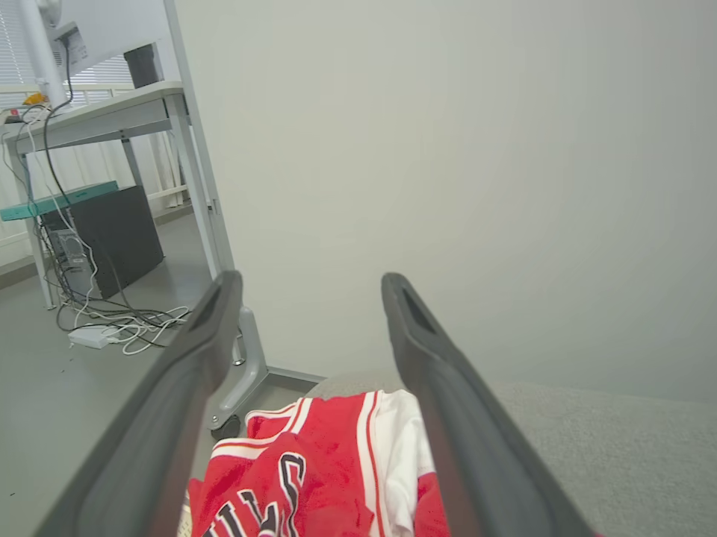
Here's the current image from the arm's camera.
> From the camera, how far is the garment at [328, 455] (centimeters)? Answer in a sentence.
The camera is separated from the garment at [328, 455] by 29 cm.
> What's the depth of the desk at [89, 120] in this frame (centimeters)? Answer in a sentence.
The distance from the camera to the desk at [89, 120] is 97 cm.
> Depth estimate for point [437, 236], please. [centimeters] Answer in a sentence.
The estimated depth of point [437, 236] from the camera is 62 cm.
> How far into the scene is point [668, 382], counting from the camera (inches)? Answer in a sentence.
The camera sees point [668, 382] at a depth of 23 in.
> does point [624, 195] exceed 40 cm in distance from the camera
Yes
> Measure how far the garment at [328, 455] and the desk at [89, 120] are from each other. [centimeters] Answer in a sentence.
Taking depth into account, the garment at [328, 455] and the desk at [89, 120] are 117 cm apart.
